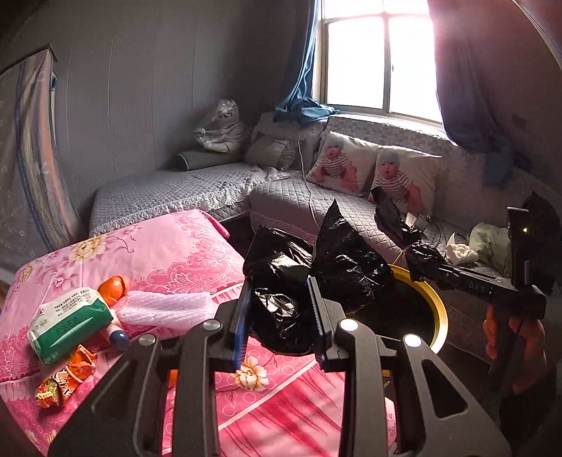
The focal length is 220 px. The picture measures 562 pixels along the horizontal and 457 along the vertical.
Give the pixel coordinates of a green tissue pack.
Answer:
(69, 320)

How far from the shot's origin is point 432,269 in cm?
23.0

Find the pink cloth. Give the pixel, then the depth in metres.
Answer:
(182, 253), 0.423 metres

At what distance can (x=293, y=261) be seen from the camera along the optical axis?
12.8 centimetres

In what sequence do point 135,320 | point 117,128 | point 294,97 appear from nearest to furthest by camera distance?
point 135,320 → point 117,128 → point 294,97

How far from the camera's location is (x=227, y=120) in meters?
1.716

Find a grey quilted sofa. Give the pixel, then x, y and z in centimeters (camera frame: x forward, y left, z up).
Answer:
[168, 196], at (107.4, 62.2, 17.6)

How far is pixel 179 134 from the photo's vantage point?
171.1 centimetres

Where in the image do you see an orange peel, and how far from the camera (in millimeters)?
(111,290), 285 millimeters

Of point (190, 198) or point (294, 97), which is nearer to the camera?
point (190, 198)

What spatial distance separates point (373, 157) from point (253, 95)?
1601mm

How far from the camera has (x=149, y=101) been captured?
137.1 cm

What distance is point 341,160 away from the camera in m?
1.247

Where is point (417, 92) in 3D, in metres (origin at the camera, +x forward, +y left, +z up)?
(1.277, -1.137, 1.132)

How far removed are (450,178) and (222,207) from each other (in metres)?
1.345

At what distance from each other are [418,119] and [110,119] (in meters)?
2.543

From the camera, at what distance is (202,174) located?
1526mm

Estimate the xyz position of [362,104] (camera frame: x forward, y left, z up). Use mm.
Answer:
(1678, -762, 1154)

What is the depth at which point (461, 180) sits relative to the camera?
90.8 centimetres

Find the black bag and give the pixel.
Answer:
(301, 281)

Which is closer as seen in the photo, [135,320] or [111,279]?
[135,320]

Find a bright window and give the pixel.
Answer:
[380,59]
